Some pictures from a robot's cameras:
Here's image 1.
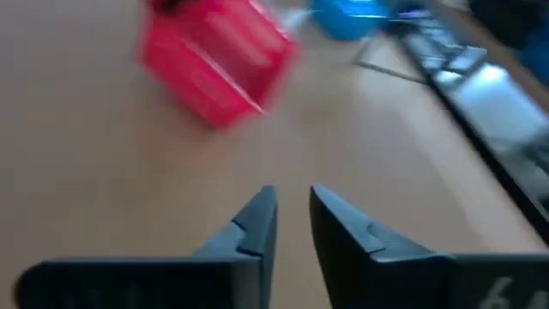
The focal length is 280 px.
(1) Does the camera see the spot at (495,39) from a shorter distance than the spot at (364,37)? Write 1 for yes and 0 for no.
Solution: 1
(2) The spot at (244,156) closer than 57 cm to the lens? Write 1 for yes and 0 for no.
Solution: 1
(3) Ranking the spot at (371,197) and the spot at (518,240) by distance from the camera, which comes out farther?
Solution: spot at (518,240)
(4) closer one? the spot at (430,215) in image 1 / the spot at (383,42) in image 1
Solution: spot at (430,215) in image 1
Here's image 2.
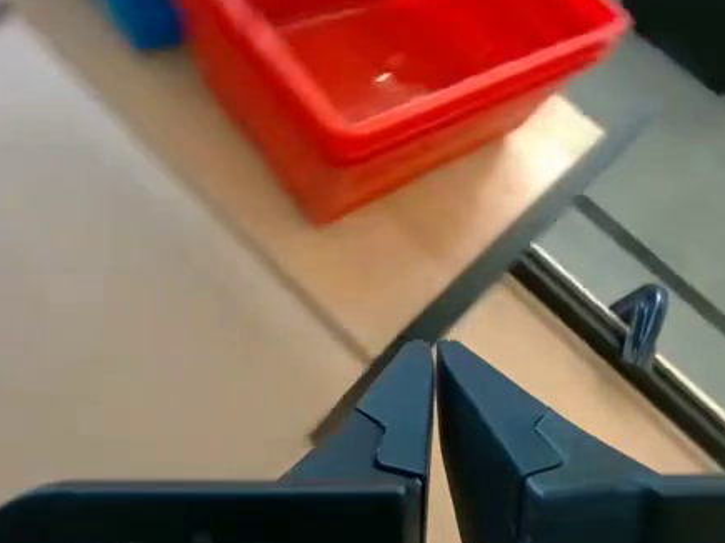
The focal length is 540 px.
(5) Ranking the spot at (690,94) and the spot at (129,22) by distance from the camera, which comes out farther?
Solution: spot at (690,94)
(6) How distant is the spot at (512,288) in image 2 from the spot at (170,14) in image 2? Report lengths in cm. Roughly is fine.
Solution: 30
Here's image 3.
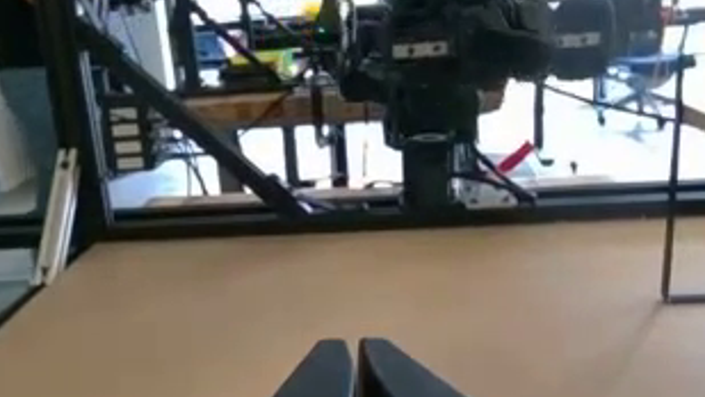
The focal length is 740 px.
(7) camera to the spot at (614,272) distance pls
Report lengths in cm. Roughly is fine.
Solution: 60
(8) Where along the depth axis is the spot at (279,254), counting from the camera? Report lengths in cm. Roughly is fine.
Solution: 70
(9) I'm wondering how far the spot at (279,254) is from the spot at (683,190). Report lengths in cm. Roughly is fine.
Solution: 40
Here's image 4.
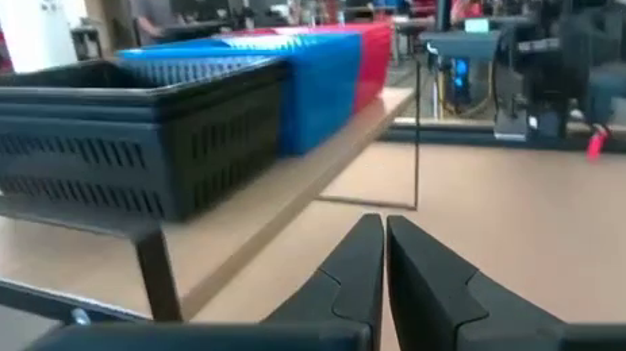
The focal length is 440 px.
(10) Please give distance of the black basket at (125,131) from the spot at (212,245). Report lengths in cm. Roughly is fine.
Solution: 6
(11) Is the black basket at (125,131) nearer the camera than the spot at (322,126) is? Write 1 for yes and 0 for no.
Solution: 1
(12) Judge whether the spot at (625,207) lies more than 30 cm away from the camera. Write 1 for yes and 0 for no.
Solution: 1
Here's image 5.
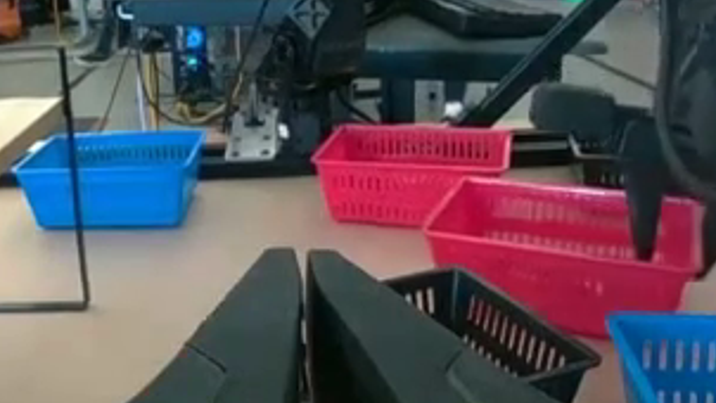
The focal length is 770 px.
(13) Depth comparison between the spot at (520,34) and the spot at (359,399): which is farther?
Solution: spot at (520,34)
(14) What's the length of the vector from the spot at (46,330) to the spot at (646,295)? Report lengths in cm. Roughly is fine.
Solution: 38
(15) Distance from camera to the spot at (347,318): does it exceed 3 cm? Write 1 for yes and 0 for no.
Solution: 1
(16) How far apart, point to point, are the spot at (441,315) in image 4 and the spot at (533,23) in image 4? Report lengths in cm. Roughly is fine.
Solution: 55
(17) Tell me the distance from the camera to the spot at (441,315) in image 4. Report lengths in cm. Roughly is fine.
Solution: 6
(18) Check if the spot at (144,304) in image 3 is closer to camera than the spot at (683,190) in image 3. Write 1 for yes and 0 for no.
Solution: 1
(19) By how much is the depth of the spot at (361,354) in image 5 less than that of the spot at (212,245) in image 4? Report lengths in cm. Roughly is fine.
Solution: 13
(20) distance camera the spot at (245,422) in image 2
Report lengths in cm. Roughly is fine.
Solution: 32
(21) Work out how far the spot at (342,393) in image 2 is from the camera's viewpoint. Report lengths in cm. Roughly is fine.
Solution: 34
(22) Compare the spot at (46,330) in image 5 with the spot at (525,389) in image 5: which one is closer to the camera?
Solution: spot at (525,389) in image 5
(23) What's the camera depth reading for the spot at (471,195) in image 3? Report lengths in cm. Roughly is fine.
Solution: 75
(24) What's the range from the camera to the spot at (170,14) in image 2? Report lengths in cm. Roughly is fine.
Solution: 22
